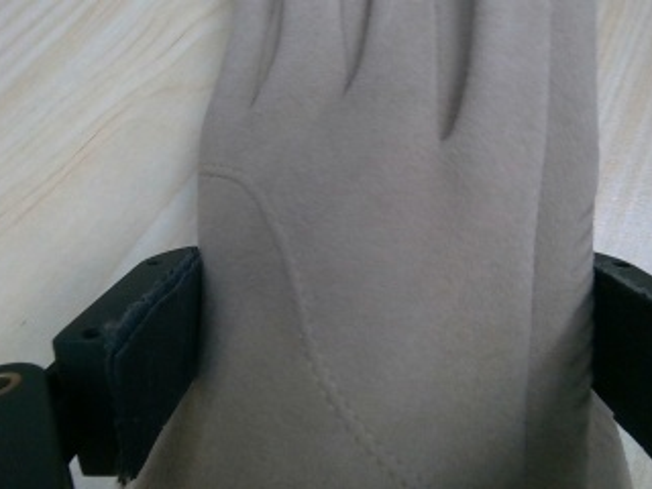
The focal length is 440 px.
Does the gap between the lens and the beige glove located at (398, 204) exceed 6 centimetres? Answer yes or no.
yes

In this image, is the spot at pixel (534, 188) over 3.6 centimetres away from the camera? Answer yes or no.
yes

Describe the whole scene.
A greyish-beige glove with a curved line of stitching fills the middle of the view, with its fingers pointing towards the top. Black gripper jaws sit on its left and right sides. Behind it is a pale surface with a wood-grain pattern.

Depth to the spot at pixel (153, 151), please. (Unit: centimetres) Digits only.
12.3

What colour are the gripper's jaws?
The gripper's jaws are black.

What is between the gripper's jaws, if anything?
A glove is between the jaws, which appear to be touching it on both sides.

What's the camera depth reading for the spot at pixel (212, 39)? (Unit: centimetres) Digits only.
13.7

